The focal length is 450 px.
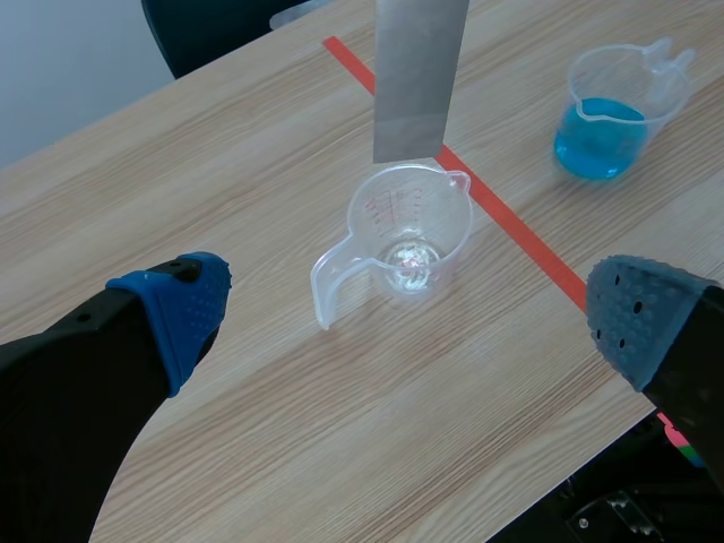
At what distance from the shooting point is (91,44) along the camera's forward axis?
0.907 metres

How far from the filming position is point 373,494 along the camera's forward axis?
33.1 cm

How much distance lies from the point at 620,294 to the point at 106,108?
1190 mm

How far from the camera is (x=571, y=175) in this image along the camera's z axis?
1.439 ft

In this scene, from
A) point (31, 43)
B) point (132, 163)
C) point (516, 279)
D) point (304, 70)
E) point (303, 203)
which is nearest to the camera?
point (516, 279)

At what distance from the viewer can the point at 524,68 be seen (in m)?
0.508

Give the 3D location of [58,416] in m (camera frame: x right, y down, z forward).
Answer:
(-0.047, 0.021, 0.067)

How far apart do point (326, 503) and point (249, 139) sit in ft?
1.253

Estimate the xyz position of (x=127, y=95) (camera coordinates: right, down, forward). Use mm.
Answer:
(-551, -426, 1018)

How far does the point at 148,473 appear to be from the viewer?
353 mm

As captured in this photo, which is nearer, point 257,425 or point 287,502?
point 287,502

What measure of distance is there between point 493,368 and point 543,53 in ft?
1.260

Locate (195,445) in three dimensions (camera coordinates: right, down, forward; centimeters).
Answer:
(-13.9, 13.5, 35.9)

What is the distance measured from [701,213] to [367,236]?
31.2cm

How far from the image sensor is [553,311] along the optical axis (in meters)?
0.379

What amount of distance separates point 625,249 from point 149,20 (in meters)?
0.636

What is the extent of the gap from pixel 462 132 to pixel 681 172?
0.708 feet

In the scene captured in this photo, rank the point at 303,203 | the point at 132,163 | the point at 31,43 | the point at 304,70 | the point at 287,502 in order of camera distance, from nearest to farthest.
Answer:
the point at 287,502
the point at 303,203
the point at 132,163
the point at 304,70
the point at 31,43

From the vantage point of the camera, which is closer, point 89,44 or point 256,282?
point 256,282

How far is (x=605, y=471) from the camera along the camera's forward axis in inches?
18.91

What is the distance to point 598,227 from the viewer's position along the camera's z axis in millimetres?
410

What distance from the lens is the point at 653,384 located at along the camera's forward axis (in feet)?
0.297

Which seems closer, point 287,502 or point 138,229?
point 287,502
